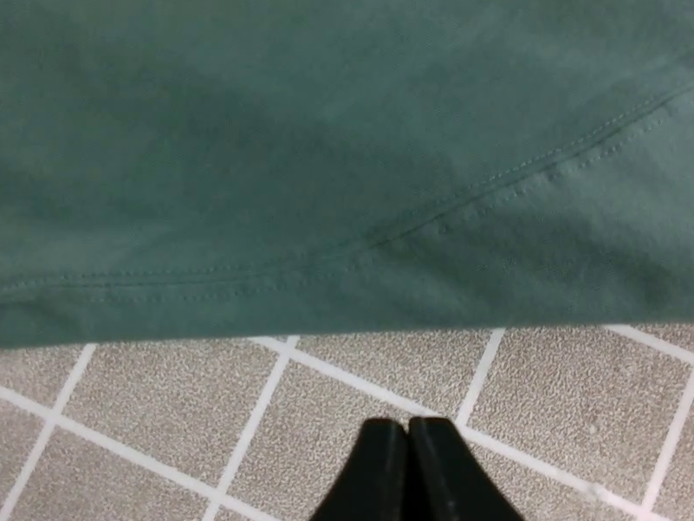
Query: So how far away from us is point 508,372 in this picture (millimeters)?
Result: Maybe 199 mm.
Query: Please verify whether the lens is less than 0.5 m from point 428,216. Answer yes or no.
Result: Yes
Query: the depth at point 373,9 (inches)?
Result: It's 9.2 in away.
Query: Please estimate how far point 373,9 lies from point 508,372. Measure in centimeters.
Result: About 11.4 cm apart.
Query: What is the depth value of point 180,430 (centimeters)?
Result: Depth: 20.6 cm.
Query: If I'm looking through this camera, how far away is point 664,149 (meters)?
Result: 0.208 m from the camera.
